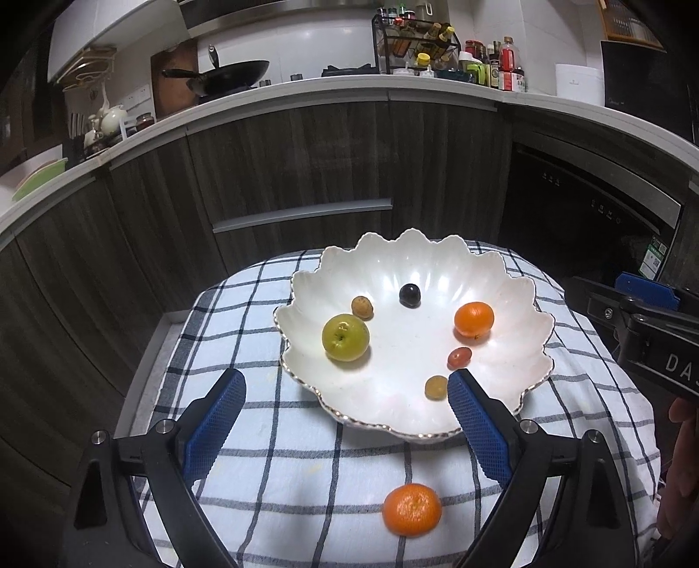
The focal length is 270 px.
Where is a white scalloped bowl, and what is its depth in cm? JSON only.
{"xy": [375, 391], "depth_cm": 25.0}
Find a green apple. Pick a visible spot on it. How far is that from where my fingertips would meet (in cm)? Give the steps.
Where the fingertips would meet: pixel (345, 367), depth: about 13.1 cm
Green apple: pixel (345, 334), depth: about 25.7 cm
Forward = object depth - fingertip depth = 25.7 - 13.1 = 12.6 cm
Right of the fingertips: about 0.0 cm
Down from the fingertips: about 0.0 cm
Distance = sqrt(forward^2 + right^2 + down^2) = sqrt(12.6^2 + 0.0^2 + 0.0^2) = 12.6 cm
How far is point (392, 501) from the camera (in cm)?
14.9
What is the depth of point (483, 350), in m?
0.27
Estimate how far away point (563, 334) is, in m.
0.27
